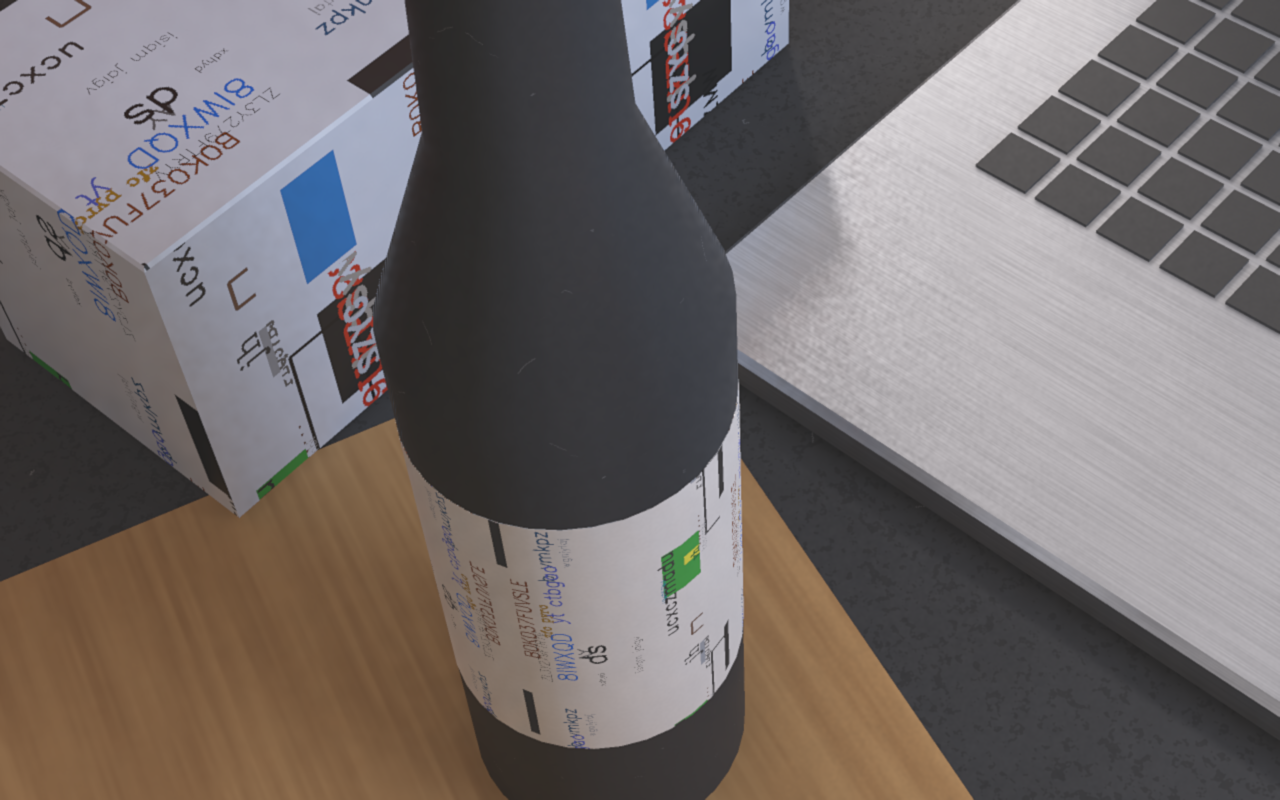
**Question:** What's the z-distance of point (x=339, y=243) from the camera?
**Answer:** 43.1 cm

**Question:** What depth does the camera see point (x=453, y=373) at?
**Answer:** 28.7 cm

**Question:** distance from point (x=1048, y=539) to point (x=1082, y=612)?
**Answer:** 1.9 cm

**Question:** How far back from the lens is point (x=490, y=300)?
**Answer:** 27.7 cm

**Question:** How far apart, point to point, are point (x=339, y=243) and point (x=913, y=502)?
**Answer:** 14.8 cm

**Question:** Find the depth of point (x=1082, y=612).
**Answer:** 42.5 cm

